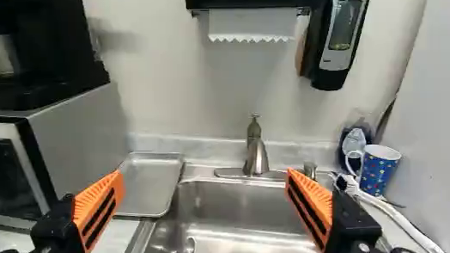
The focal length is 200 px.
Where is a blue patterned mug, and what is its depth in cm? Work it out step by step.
Position in the image: (380, 159)
Edge pixels: (359, 184), (379, 144)
Size in pixels = sqrt((379 - 359)^2 + (184 - 144)^2) = 45 px
Actual size ≈ 13.5 cm
Depth = focal length * actual size / size in pixels = 200 * 13.5 / 45 = 60.0 cm
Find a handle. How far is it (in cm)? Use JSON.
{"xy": [350, 153], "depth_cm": 66.3}
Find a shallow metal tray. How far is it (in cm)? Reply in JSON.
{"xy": [152, 175], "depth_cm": 73.9}
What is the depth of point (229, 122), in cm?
77.0
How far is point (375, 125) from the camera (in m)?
0.65
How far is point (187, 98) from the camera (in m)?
0.75
